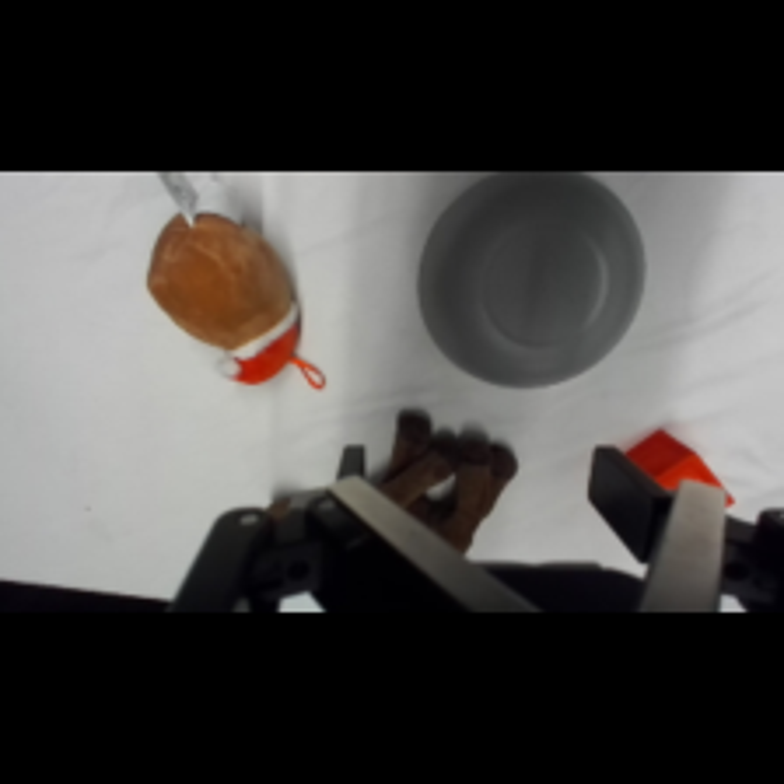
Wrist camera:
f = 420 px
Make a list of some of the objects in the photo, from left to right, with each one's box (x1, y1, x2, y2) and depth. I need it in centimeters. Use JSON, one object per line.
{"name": "orange brown toy", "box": [147, 214, 326, 388], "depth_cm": 28.6}
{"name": "brown plush toy", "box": [382, 413, 518, 553], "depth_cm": 37.7}
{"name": "gray bowl", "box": [420, 172, 644, 388], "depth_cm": 29.4}
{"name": "red block", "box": [626, 430, 735, 508], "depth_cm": 35.6}

